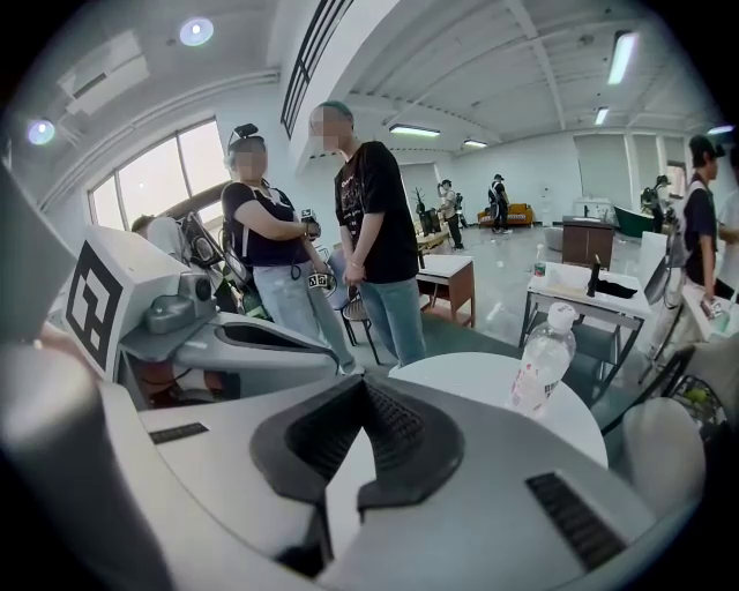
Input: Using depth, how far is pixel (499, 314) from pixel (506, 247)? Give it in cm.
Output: Pixel (506, 247) lies at a distance from pixel (499, 314) of about 240.2 centimeters.
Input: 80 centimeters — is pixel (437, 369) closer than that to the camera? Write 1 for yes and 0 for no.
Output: 1
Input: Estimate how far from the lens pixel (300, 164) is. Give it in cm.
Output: The z-distance from the camera to pixel (300, 164) is 263.5 centimeters.
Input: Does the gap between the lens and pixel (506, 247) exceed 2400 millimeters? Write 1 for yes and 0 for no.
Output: 1
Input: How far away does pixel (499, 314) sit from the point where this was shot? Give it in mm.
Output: Relative to the camera, pixel (499, 314) sits at a depth of 1648 millimeters.
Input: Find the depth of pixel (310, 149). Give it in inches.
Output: In camera coordinates, pixel (310, 149) has a depth of 88.0 inches.
